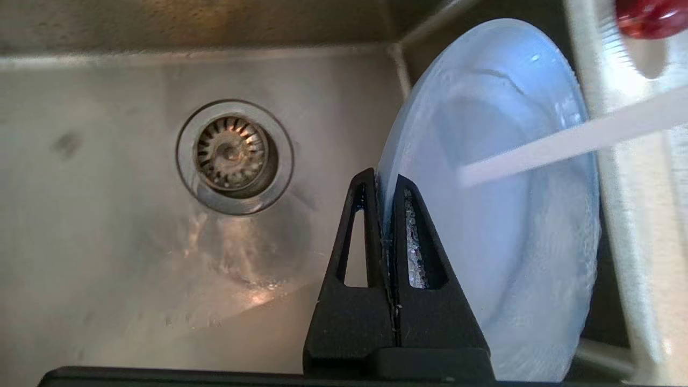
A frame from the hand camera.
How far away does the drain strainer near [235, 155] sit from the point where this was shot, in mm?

350 mm

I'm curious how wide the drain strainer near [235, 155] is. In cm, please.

11.3 cm

